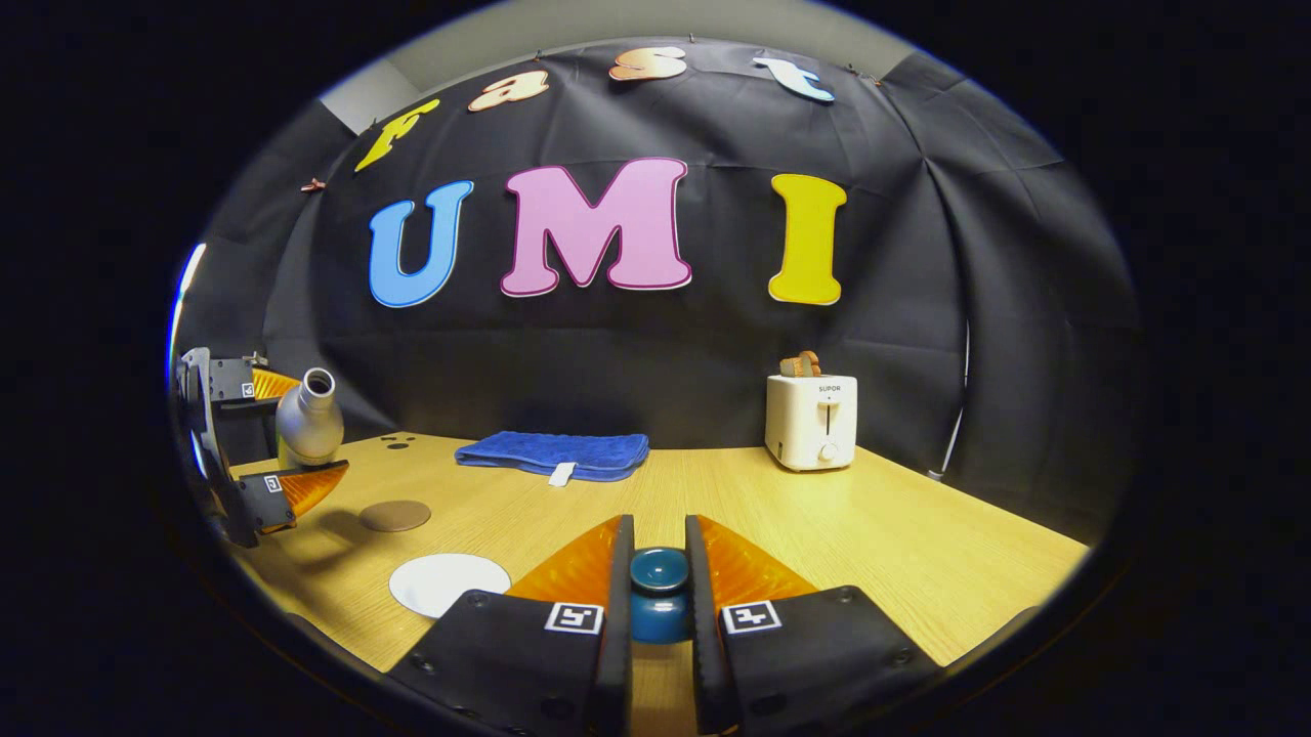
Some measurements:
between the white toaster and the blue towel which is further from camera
the blue towel
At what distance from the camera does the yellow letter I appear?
about 571 mm
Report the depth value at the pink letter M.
about 538 mm
